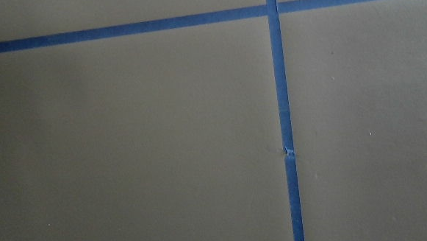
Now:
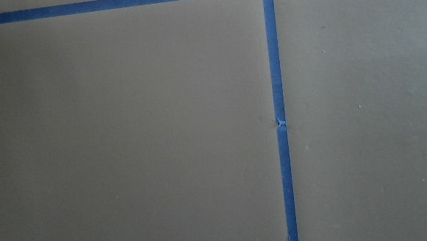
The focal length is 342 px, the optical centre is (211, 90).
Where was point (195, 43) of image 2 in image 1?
[200, 71]
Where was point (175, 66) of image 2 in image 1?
[179, 95]
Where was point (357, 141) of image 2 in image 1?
[368, 170]
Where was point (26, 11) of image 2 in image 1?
[24, 40]
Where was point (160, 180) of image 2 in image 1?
[165, 212]
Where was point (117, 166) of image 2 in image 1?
[121, 198]
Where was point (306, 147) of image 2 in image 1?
[315, 177]
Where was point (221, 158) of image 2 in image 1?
[227, 189]
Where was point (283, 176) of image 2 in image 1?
[291, 206]
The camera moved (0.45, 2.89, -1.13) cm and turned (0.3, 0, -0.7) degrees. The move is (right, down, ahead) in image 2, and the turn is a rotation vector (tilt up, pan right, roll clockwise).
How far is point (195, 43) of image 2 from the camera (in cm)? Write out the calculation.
In image 1: (200, 71)
Lens distortion: small
Without the rotation = (200, 71) rotated by (-0.3, 0, 0.7) degrees = (200, 73)
Shift in y = 73 − 43 = 30 px
Pixels from centre = 73 − 90 = -17 px
Depth = (focal length × move down − pixels from centre × move ahead) ÷ shift = (342 × 2.89 − (-17) × (-1.13)) ÷ 30 = (988.38 − 19.21) ÷ 30 = 969.17 ÷ 30 = 32.3 cm
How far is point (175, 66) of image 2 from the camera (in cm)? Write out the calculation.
In image 1: (179, 95)
Lens distortion: small
Without the rotation = (179, 95) rotated by (-0.3, 0, 0.7) degrees = (179, 96)
Shift in y = 96 − 66 = 30 px
Pixels from centre = 96 − 90 = 6 px
Depth = (focal length × move down − pixels from centre × move ahead) ÷ shift = (342 × 2.89 − 6 × (-1.13)) ÷ 30 = (988.38 − (-6.78)) ÷ 30 = 995.16 ÷ 30 = 33.2 cm
